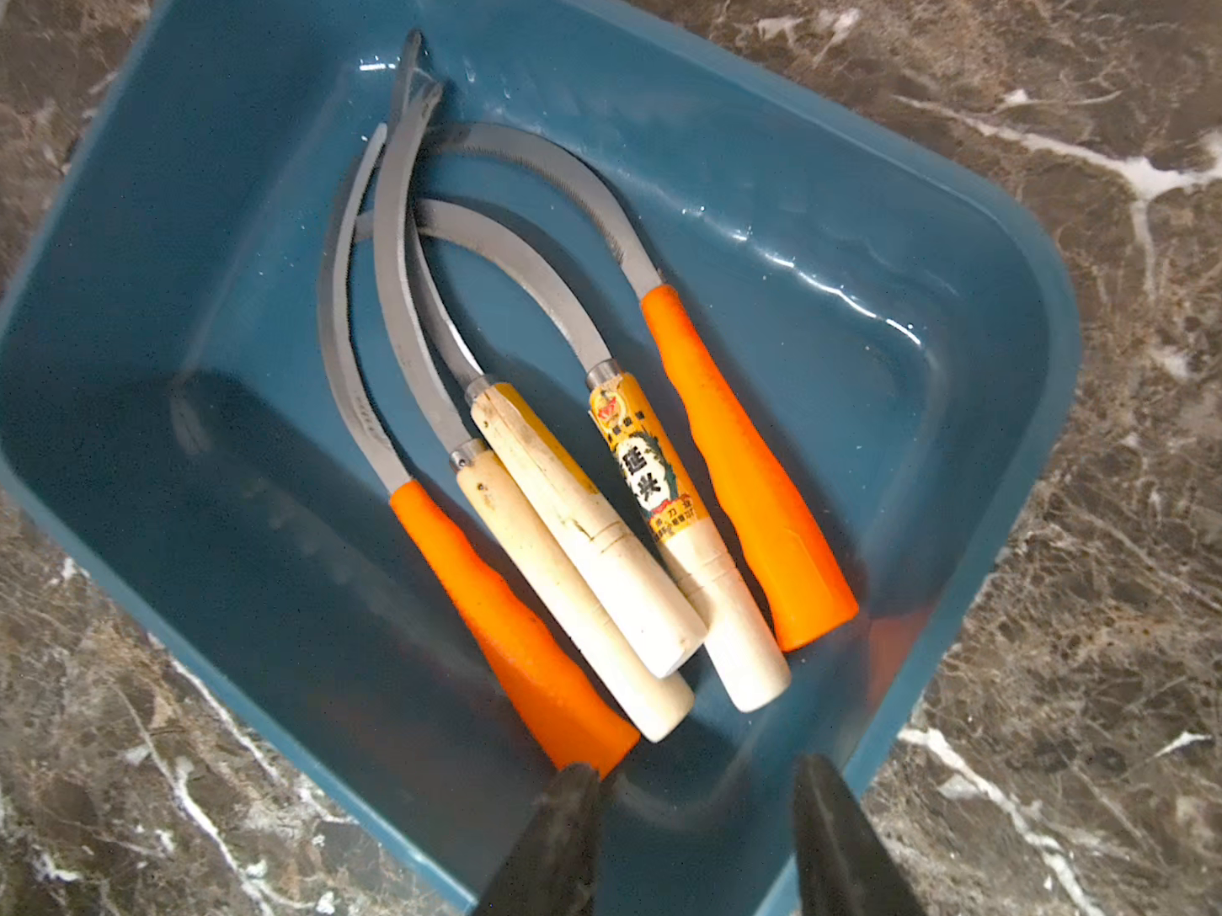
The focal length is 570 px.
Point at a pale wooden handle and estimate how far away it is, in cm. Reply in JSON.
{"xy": [656, 616], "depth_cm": 19.5}
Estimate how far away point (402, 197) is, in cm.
25.4
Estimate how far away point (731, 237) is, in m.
0.23
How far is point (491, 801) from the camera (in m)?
0.20
